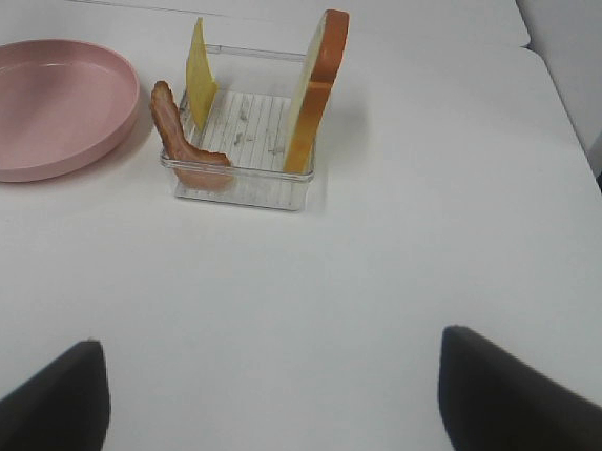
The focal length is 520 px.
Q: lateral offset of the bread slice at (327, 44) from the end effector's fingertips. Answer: 0.056 m to the right.
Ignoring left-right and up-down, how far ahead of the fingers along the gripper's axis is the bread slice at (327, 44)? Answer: I'd say 0.341 m.
